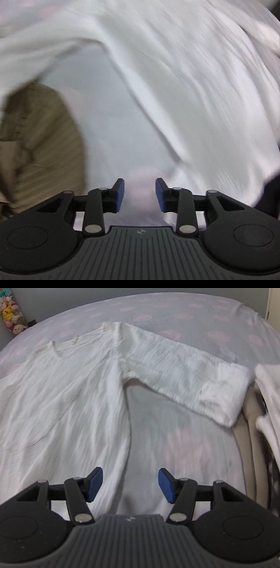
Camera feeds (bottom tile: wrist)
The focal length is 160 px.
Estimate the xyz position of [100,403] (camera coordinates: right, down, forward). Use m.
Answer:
(-0.073, -0.044, 0.287)

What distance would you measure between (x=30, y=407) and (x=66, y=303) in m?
1.810

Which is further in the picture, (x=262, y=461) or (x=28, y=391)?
(x=28, y=391)

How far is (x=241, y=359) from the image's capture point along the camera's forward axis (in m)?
0.313

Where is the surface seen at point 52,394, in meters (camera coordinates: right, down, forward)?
(-0.198, -0.078, 0.328)

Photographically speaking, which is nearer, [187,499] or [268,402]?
[187,499]

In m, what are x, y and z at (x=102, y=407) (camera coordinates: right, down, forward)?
(-0.066, -0.036, 0.281)

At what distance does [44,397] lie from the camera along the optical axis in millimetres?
328

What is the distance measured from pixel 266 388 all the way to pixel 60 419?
0.339 meters

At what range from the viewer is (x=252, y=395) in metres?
0.203

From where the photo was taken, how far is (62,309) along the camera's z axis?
1.380m

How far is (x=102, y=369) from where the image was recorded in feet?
1.128

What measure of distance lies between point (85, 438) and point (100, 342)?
0.318m

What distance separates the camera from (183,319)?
459 millimetres

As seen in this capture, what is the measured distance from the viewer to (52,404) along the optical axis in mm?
309

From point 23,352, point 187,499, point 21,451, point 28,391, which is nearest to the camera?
point 187,499

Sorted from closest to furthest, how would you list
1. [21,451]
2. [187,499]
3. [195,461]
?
[187,499] → [195,461] → [21,451]

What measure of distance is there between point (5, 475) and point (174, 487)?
1.089ft

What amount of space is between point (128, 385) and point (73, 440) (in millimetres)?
145

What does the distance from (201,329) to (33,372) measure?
1.767 ft

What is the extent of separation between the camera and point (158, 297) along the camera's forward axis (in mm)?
675

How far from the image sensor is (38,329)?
72.1 cm

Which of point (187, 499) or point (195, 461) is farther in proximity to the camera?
point (195, 461)
